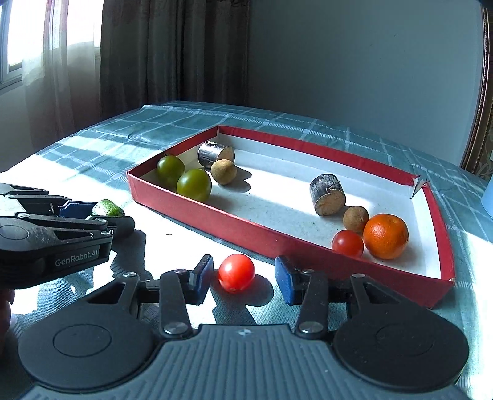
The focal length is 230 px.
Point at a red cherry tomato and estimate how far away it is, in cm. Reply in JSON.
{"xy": [237, 270], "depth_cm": 14.6}
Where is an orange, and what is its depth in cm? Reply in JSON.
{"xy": [385, 234], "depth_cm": 16.6}
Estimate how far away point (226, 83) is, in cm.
116.2
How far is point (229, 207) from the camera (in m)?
0.230
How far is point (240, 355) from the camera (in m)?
0.047
